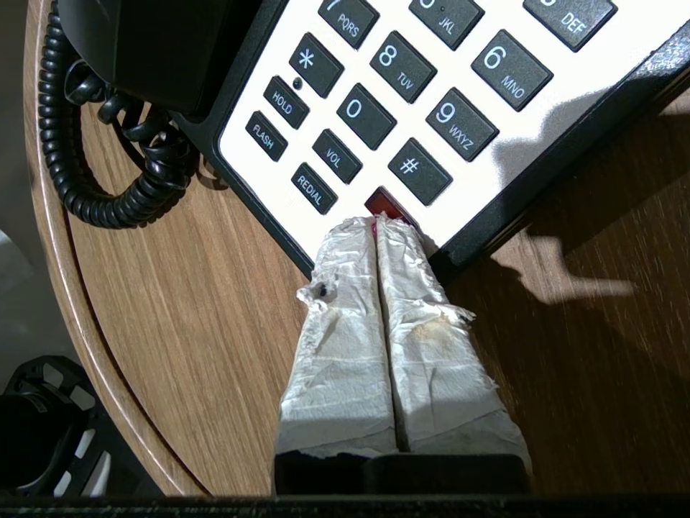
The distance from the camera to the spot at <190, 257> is 210 mm.
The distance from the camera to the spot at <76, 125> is 227 mm.
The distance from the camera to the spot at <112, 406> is 248 mm.
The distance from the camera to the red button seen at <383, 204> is 125 mm.
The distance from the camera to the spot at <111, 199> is 210 mm.
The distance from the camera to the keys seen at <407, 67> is 111 mm.
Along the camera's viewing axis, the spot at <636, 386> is 138 mm out.
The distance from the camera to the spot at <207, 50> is 133 mm.
